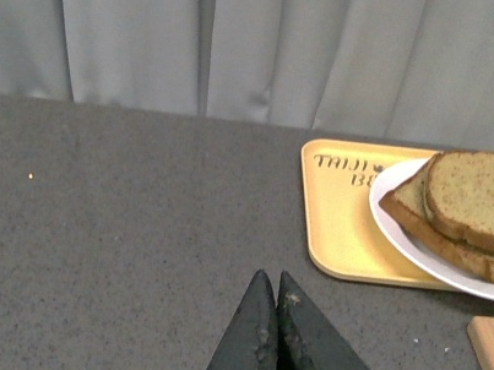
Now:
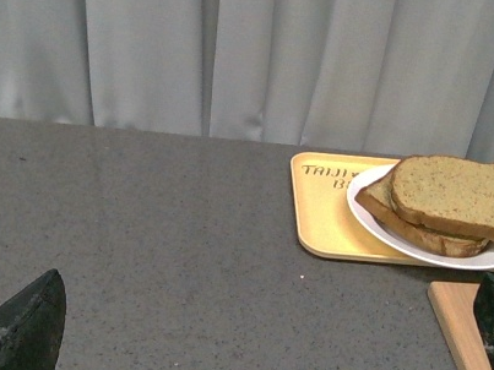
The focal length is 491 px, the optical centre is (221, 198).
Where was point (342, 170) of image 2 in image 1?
[362, 162]
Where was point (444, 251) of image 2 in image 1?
[489, 276]
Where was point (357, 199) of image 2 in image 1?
[382, 204]
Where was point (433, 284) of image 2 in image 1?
[475, 320]
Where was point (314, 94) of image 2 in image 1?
[331, 71]
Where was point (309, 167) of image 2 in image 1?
[323, 157]
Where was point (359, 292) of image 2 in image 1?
[383, 326]
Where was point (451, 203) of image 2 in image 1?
out of view
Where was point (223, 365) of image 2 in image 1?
out of view
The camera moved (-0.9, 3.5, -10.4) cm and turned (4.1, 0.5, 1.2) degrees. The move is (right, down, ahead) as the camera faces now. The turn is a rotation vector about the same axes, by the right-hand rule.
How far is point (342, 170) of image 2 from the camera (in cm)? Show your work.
In image 1: (362, 162)
Lens distortion: small
Without the rotation = (362, 162) rotated by (-4.1, -0.5, -1.2) degrees = (357, 194)
Parallax in y = 194 - 170 = 24 px
Pixels from centre = 194 - 198 = -4 px
Depth = (focal length * move down - pixels from centre * move ahead) / parallax = (491 * 3.5 - (-4) * (-10.4)) / 24 = (1718.5 - 41.6) / 24 = 1676.9 / 24 = 69.9 cm
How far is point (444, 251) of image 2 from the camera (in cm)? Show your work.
In image 1: (489, 276)
Lens distortion: small
Without the rotation = (489, 276) rotated by (-4.1, -0.5, -1.2) degrees = (489, 306)
Parallax in y = 306 - 251 = 55 px
Pixels from centre = 306 - 198 = 108 px
Depth = (focal length * move down - pixels from centre * move ahead) / parallax = (491 * 3.5 - 108 * (-10.4)) / 55 = (1718.5 - (-1123.2)) / 55 = 2841.7 / 55 = 51.7 cm
